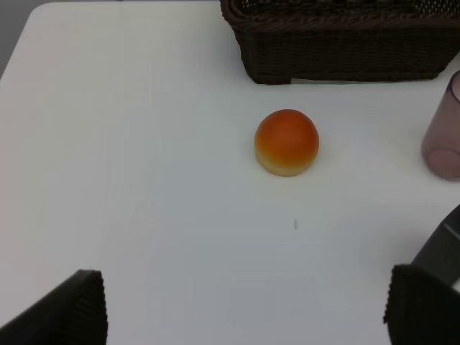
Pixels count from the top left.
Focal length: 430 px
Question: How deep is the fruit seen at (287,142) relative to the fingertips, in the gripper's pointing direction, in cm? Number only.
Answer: 30.0

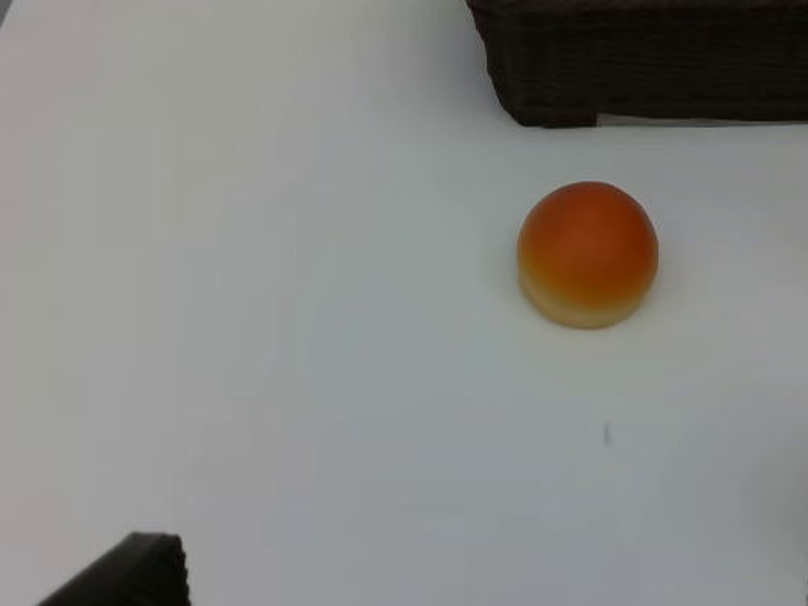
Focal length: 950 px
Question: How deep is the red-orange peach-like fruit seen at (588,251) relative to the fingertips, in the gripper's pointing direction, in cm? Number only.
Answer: 30.0

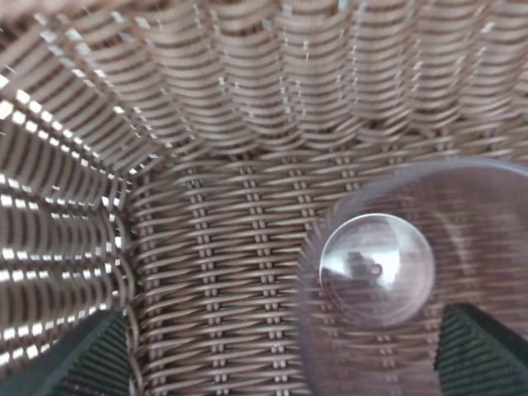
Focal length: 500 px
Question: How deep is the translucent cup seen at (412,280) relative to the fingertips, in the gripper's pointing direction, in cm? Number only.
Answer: 8.0

